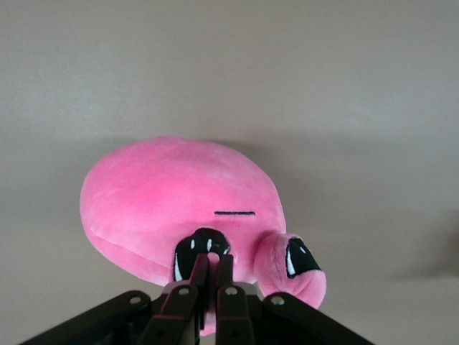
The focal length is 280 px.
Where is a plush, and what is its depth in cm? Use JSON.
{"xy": [165, 200], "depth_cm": 19.6}
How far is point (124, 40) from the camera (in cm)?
34.4
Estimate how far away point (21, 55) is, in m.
0.33
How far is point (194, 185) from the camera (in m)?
0.20
